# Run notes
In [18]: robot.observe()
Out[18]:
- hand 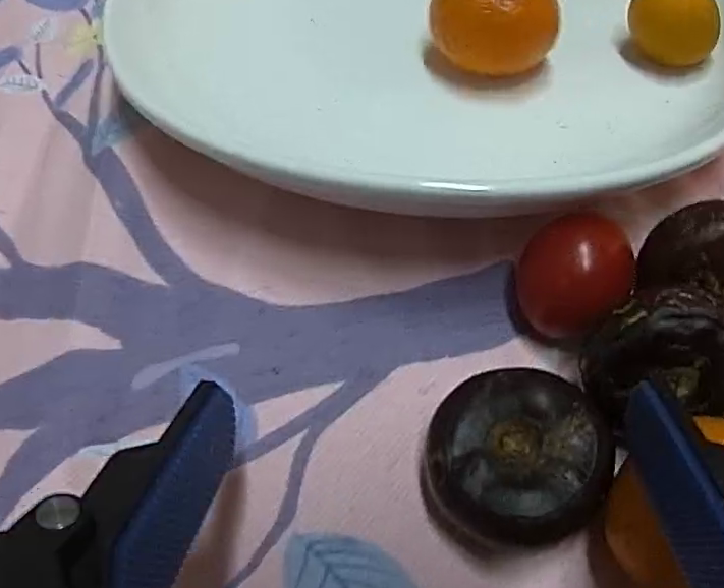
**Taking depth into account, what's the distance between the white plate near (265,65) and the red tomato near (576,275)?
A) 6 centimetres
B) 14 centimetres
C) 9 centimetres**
B

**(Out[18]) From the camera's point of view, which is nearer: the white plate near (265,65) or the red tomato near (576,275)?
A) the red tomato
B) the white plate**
A

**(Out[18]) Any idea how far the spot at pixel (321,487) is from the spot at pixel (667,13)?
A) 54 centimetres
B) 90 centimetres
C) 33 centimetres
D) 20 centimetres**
D

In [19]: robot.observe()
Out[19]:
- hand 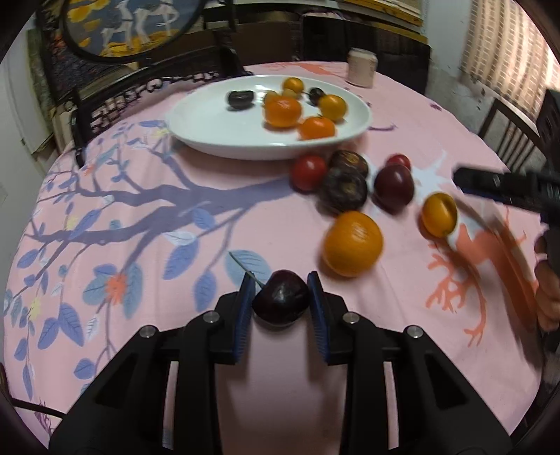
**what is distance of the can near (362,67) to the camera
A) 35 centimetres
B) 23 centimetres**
A

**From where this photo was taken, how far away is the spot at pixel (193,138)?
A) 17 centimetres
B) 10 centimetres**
A

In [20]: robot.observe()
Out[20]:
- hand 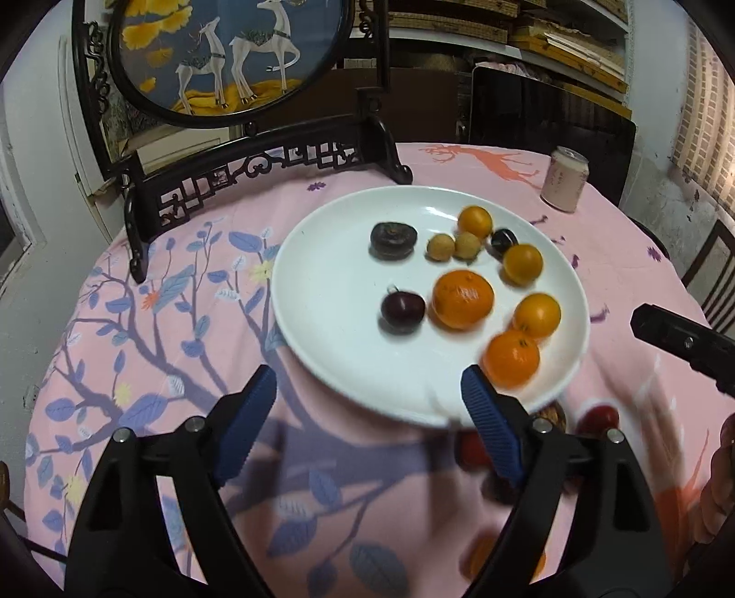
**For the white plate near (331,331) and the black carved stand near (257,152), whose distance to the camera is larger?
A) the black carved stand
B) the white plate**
A

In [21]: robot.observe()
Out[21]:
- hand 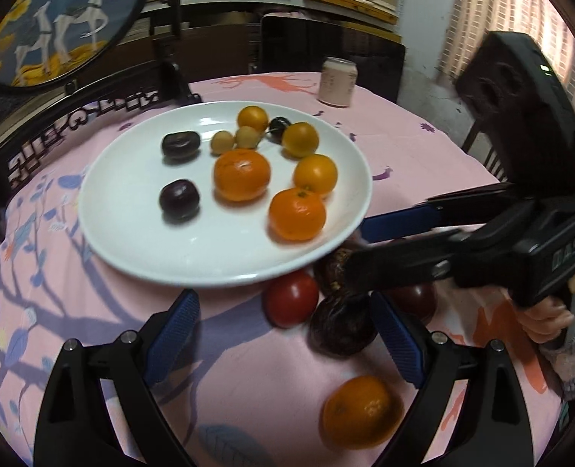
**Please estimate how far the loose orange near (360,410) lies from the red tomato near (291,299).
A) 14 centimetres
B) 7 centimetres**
B

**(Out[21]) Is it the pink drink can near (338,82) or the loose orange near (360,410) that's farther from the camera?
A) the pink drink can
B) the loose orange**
A

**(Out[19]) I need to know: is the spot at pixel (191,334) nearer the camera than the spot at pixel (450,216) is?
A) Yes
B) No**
A

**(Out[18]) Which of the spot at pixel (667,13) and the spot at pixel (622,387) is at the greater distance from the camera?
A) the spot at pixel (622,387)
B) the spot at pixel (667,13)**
B

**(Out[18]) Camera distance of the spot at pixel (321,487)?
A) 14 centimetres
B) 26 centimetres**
A

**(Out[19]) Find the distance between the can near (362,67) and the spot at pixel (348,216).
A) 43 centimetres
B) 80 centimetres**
A

